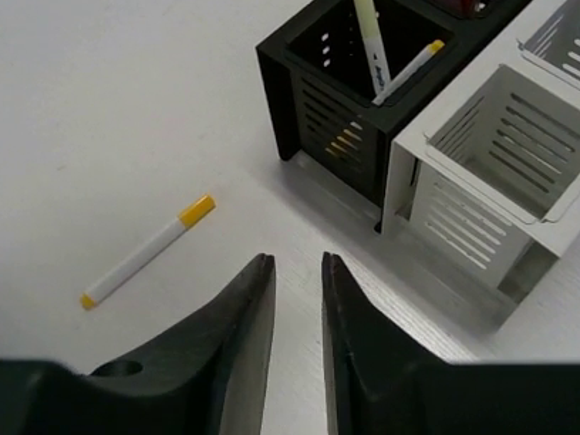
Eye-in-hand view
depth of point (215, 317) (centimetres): 10.0
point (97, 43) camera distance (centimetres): 54.7
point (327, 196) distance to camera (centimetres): 44.2
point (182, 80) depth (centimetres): 51.4
